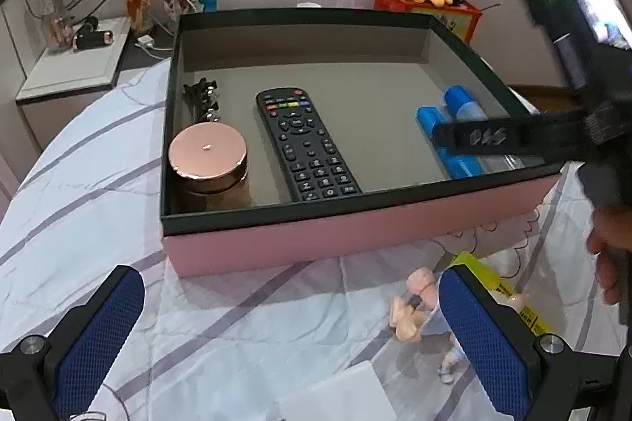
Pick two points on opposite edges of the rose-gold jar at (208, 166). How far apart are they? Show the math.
Actual size ≈ 4.0 cm
Endpoints: (173, 169), (247, 163)
Apparent size = √((247 - 173)² + (169 - 163)²) = 74 px
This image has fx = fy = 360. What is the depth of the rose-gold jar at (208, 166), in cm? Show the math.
Distance = focal length · actual size / apparent size = 360 · 4.0 / 74 = 19.5 cm
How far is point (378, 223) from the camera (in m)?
0.197
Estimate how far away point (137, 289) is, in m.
0.101
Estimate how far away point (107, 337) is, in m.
0.081
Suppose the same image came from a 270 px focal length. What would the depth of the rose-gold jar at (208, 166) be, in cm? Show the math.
Distance = focal length · actual size / apparent size = 270 · 4.0 / 74 = 14.6 cm
